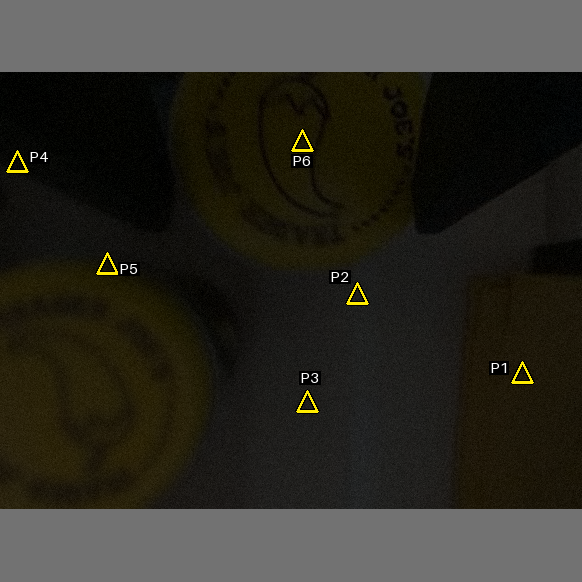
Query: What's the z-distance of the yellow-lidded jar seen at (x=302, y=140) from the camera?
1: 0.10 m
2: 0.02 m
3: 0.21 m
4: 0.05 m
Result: 1
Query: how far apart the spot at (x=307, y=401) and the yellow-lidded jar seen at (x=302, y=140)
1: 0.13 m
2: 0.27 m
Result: 1
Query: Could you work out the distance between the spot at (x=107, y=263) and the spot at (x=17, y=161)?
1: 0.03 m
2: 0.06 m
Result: 1
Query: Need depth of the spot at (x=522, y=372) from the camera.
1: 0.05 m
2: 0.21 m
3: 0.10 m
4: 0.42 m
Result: 2
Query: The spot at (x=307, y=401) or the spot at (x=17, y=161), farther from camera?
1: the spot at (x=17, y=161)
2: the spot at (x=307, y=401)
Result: 2
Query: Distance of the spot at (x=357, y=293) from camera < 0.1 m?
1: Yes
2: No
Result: 2
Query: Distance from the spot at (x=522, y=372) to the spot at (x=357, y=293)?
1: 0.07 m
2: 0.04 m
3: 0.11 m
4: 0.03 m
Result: 1
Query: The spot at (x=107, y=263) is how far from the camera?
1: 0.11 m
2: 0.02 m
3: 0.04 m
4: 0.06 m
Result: 1
